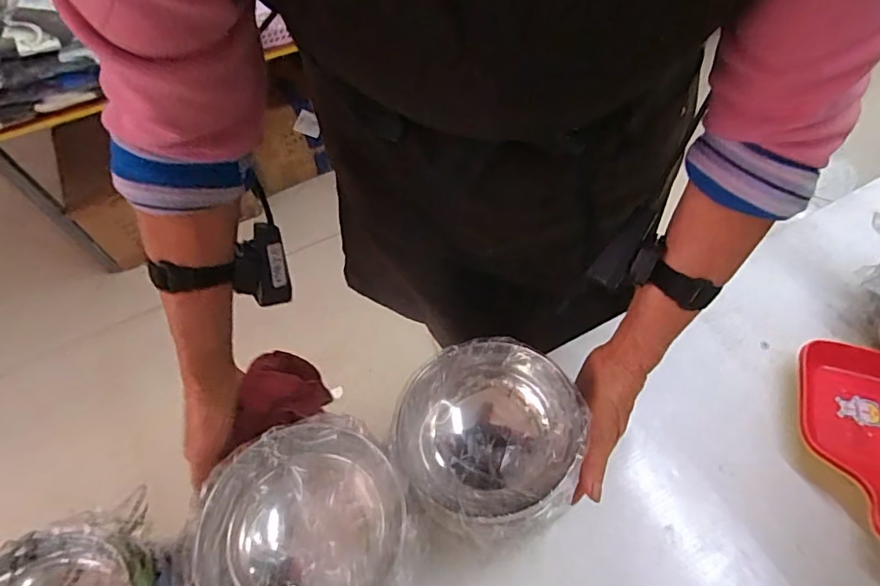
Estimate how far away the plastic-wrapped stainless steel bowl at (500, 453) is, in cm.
45.2
